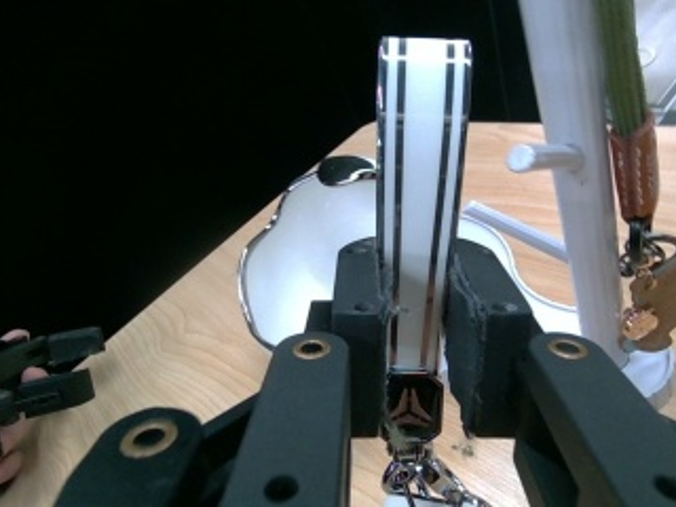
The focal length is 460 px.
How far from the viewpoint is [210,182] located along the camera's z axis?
3.158 feet

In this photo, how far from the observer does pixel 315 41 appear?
1.091m

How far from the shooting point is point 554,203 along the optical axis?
13.21 inches

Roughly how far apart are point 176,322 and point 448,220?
0.407 m

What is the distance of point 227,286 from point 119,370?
0.119 metres

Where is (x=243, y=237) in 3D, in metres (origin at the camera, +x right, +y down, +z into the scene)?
(-0.103, -0.018, 0.521)

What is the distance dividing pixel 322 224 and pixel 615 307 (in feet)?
0.608

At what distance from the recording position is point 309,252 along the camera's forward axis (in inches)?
12.69

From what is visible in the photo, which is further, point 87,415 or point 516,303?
point 87,415

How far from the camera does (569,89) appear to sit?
0.134 metres

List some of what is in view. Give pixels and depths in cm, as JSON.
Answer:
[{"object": "white peg stand", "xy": [573, 180], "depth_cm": 15.3}, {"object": "black-and-white striped keychain strap", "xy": [423, 191], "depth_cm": 8.5}, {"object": "brown-tagged lanyard", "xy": [639, 159], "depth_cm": 14.1}]

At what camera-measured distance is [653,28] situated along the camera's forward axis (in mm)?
1761

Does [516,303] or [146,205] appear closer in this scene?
[516,303]

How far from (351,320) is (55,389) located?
0.319 metres

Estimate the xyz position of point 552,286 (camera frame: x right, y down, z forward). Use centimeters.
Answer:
(13.5, 2.1, 27.8)

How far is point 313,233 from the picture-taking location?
1.040ft

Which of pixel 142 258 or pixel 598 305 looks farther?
pixel 142 258

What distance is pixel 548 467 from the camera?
0.223ft
